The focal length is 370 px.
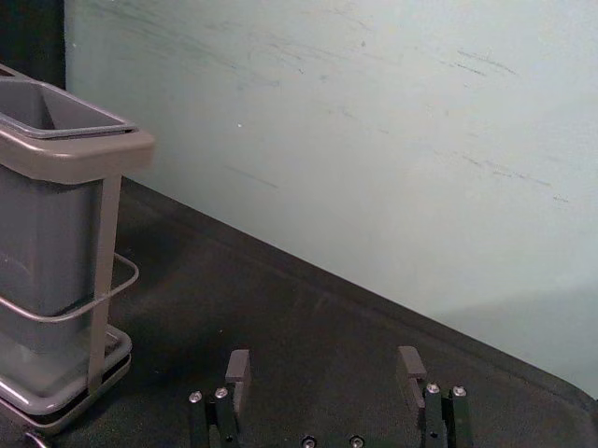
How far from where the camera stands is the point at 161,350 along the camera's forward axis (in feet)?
0.93

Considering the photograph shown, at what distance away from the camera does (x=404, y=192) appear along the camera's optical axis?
0.67m

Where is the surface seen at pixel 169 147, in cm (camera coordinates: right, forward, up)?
(-27.8, 79.2, 16.6)

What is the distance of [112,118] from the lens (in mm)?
172

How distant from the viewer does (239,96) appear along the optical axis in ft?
2.31

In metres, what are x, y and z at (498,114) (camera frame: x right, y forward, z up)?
(0.317, 0.578, 0.175)

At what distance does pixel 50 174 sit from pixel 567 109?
66.4cm

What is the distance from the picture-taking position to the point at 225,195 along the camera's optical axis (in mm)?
792

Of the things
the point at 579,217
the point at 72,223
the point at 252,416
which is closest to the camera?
the point at 72,223

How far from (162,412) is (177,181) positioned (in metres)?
0.64

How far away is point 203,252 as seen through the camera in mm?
399

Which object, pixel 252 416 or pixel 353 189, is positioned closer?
pixel 252 416

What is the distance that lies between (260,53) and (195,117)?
0.614 ft

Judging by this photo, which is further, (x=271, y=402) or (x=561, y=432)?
(x=561, y=432)

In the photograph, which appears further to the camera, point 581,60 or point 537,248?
point 537,248

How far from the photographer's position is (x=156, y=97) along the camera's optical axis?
0.76 meters

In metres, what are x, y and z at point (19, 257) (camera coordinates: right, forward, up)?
(-0.123, 0.161, -0.014)

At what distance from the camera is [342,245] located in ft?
2.46

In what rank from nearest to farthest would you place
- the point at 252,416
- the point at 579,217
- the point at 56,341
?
the point at 56,341, the point at 252,416, the point at 579,217

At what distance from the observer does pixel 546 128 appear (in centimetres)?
56.4

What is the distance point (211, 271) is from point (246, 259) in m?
0.04

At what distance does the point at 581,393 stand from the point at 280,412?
328mm

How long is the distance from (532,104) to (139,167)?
23.86 inches
